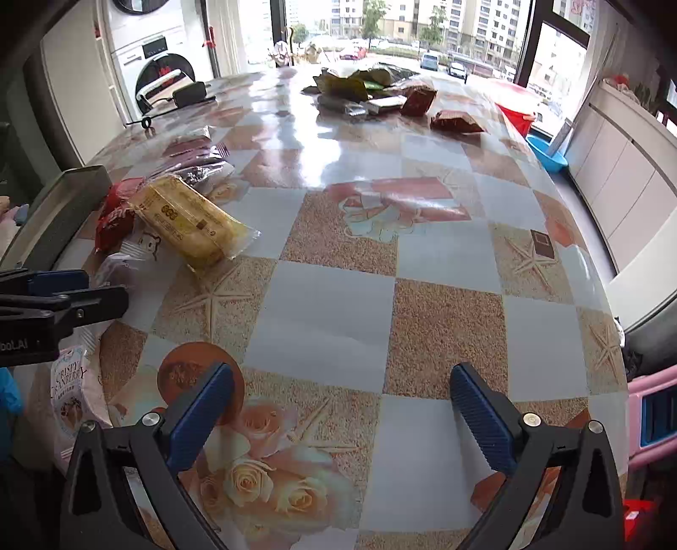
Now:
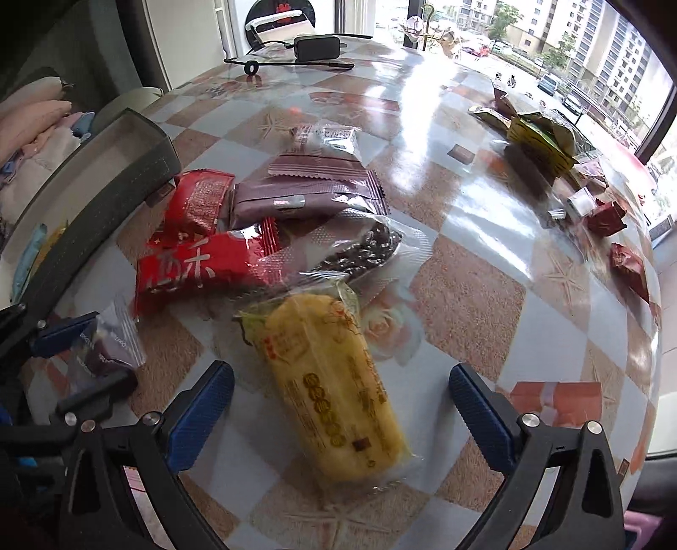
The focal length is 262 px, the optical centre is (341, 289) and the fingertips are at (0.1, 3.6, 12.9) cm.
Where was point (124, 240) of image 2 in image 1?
[83, 234]
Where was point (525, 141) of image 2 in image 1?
[331, 86]
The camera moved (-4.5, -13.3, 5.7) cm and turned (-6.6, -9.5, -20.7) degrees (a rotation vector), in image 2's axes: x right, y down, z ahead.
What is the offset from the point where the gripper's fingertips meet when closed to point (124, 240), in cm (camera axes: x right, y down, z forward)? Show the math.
Match in image 1: (83, 234)
Lens distortion: too large to triangulate
Depth by eye ≈ 14.1 cm
Right of the camera ≈ -16.0 cm
Down from the camera ≈ -3.6 cm
From the fingertips = (right, down, depth) - fingertips = (-16.0, -3.6, 14.1) - (0.1, 3.6, 12.9) = (-16.1, -7.2, 1.2) cm
Between the fingers? no
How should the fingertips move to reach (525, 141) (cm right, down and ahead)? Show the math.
Match in image 1: (331, 86)
Lens distortion: too large to triangulate
Depth by eye ≈ 16.8 cm
Right of the camera ≈ 17.2 cm
Down from the camera ≈ -13.8 cm
From the fingertips = (right, down, depth) - fingertips = (17.2, -13.8, 16.8) - (0.1, 3.6, 12.9) = (17.1, -17.4, 3.9) cm
Between the fingers? no
